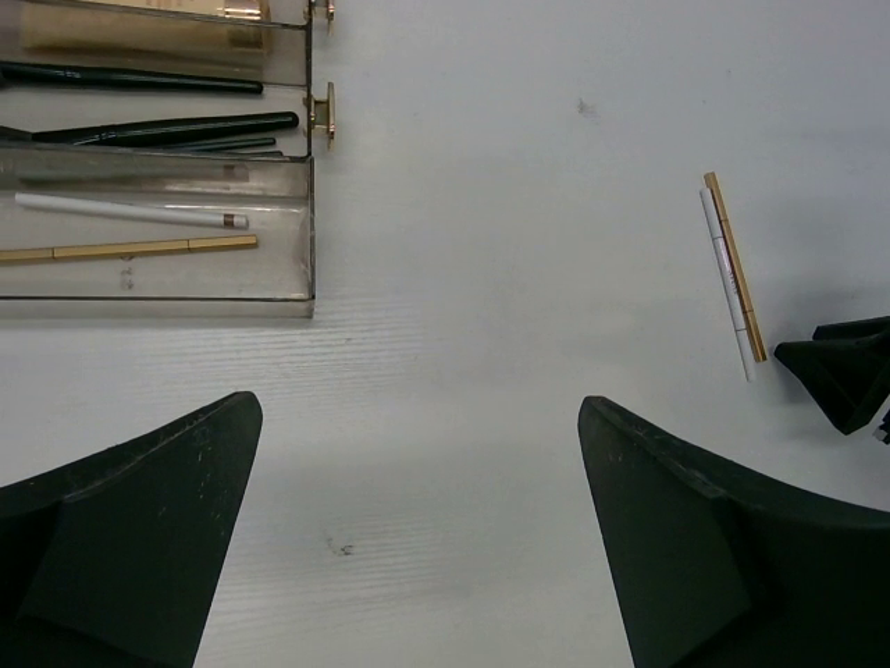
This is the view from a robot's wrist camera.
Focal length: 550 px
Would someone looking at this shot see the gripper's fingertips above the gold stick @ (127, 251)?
No.

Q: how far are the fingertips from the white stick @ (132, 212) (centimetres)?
About 26.9 cm straight-line.

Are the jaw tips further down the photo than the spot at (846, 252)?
Yes.

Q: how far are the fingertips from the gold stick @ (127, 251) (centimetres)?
About 26.0 cm straight-line.

